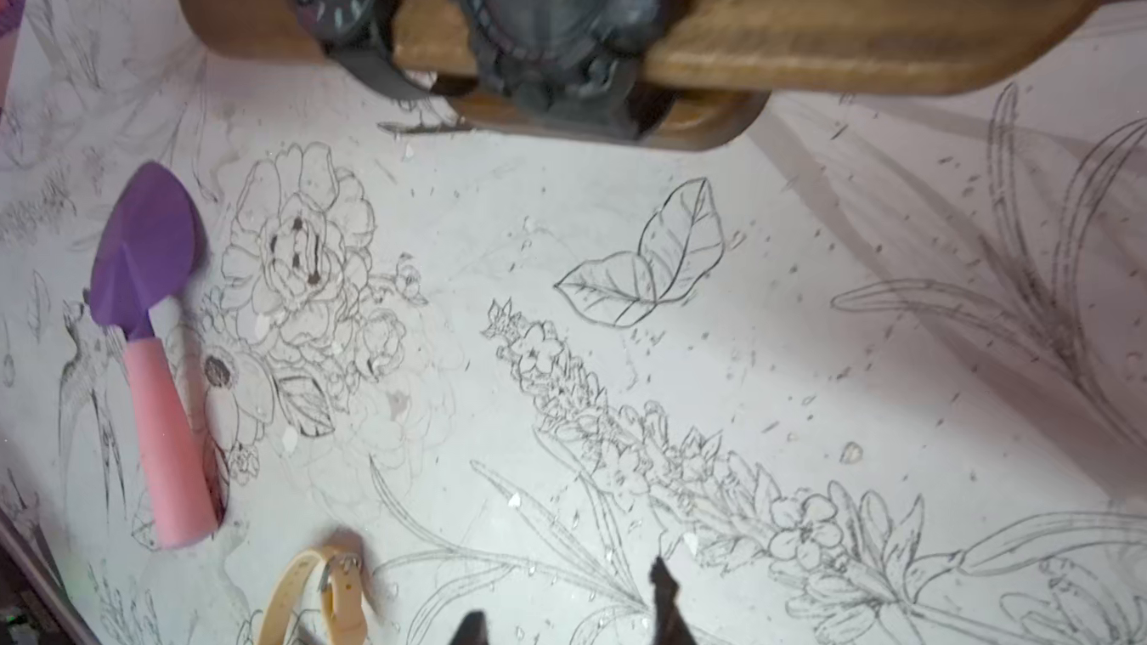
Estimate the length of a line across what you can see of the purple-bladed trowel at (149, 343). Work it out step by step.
True span ≈ 20.5 cm
Edges: (140, 168), (161, 547)
Apparent span = √((161 - 140)² + (547 - 168)²) = 380 px
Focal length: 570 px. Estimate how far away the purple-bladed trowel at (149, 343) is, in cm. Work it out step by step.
Distance from the camera = focal length × true span / apparent span = 570 × 20.5 / 380 = 30.8 cm
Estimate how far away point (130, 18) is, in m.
0.367
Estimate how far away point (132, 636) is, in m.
0.337
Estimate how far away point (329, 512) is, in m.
0.270
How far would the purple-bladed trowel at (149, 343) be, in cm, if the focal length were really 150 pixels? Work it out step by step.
Distance from the camera = focal length × true span / apparent span = 150 × 20.5 / 380 = 8.1 cm
